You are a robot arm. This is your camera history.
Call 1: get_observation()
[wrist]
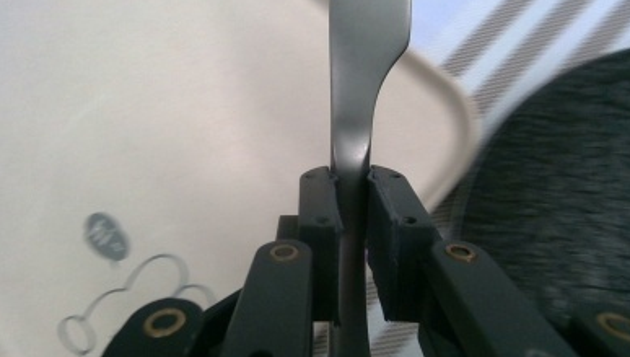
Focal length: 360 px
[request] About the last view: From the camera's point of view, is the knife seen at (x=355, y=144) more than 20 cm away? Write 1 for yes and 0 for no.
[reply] 0
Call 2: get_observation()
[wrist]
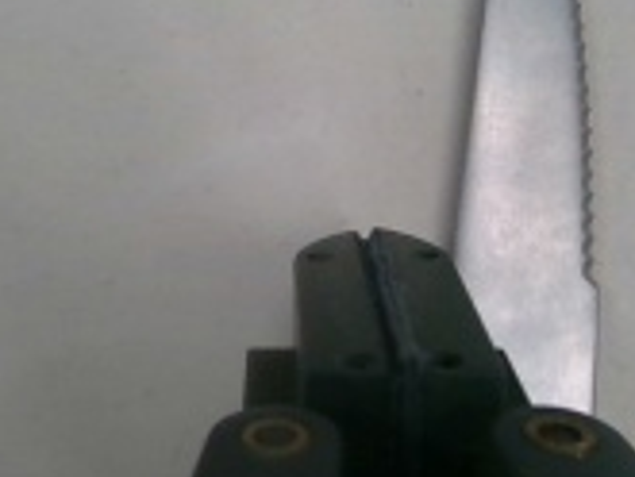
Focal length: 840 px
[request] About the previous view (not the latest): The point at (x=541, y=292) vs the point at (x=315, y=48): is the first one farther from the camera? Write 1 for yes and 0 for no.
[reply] 0
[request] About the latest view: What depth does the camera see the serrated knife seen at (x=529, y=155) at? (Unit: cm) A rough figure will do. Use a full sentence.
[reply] The camera sees the serrated knife seen at (x=529, y=155) at a depth of 12 cm.
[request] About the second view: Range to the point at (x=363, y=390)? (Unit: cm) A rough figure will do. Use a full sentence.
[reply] From where the picture was taken, the point at (x=363, y=390) is about 8 cm away.
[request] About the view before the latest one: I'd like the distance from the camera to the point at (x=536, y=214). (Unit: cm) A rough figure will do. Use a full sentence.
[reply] The camera sees the point at (x=536, y=214) at a depth of 15 cm.
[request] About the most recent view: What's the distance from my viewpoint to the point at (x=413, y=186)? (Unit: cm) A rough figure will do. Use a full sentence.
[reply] The camera sees the point at (x=413, y=186) at a depth of 12 cm.
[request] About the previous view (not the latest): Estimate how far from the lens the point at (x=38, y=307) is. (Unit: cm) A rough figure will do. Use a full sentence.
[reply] The point at (x=38, y=307) lies at roughly 19 cm from the camera.
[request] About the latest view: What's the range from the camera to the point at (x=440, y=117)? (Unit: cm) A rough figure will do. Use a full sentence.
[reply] The distance between the camera and the point at (x=440, y=117) comes out to 12 cm.
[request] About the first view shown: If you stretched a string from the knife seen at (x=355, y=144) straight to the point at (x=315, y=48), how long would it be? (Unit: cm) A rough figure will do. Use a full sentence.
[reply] The direct distance between the knife seen at (x=355, y=144) and the point at (x=315, y=48) works out to 11 cm.
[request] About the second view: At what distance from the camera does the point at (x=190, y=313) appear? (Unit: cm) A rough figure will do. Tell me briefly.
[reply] The depth at the point at (x=190, y=313) is 12 cm.
